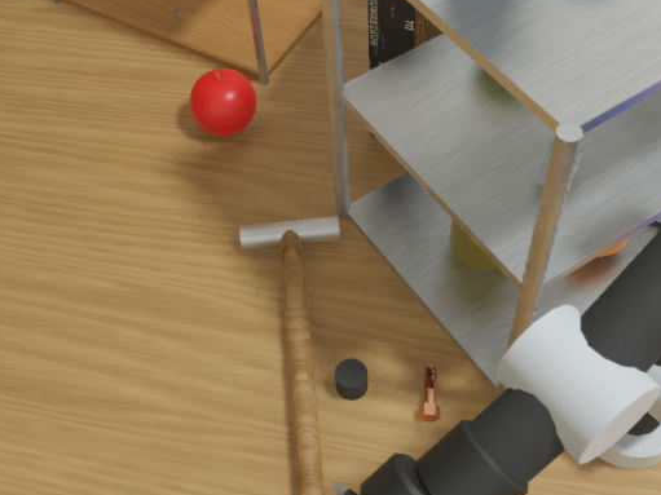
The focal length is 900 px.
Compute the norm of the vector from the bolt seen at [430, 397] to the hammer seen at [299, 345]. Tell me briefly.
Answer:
It's about 0.14 meters.
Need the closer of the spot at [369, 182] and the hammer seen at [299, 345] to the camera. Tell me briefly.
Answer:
The nearer one is the hammer seen at [299, 345].
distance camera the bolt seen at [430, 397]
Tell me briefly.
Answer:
Looks like 0.88 meters.
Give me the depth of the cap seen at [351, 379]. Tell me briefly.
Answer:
Depth: 0.88 meters.
